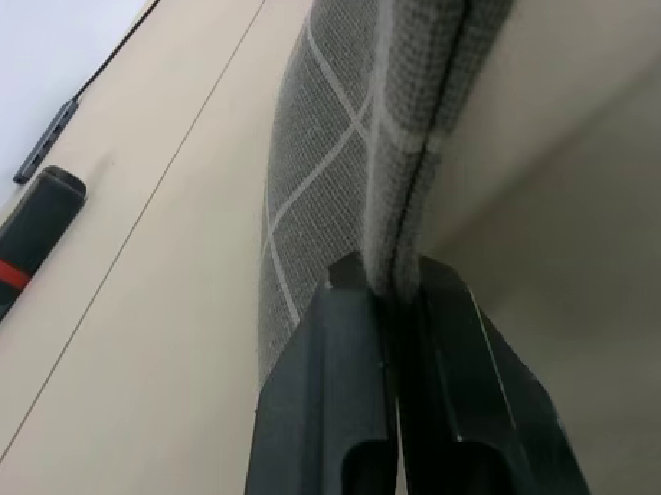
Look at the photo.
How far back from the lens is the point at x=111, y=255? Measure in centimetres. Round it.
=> 30cm
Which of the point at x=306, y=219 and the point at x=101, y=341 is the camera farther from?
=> the point at x=101, y=341
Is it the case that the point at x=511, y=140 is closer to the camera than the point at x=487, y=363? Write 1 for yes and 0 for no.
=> 0
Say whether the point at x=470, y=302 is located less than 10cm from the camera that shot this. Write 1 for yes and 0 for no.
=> 1
